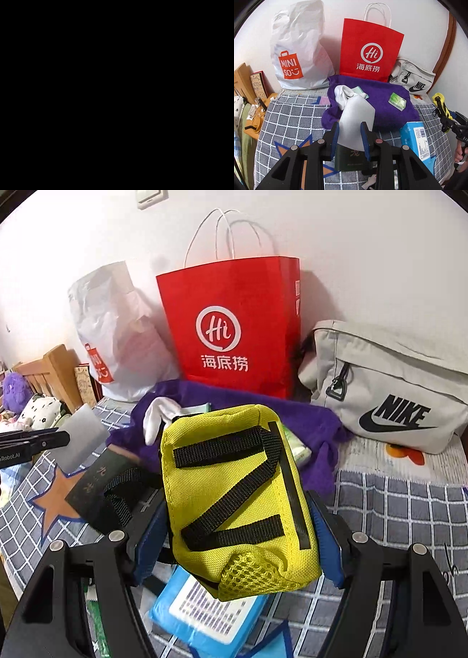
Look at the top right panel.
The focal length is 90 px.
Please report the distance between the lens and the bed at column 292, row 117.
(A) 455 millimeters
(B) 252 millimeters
B
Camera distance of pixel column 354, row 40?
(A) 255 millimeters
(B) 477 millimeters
A
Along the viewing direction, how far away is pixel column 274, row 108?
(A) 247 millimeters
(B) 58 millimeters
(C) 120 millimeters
A
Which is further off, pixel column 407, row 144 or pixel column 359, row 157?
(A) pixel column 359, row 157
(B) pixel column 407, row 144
B
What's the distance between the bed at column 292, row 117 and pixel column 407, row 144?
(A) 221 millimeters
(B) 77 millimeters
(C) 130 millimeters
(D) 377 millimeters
D
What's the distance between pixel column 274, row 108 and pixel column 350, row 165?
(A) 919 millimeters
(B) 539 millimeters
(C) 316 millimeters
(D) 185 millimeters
C
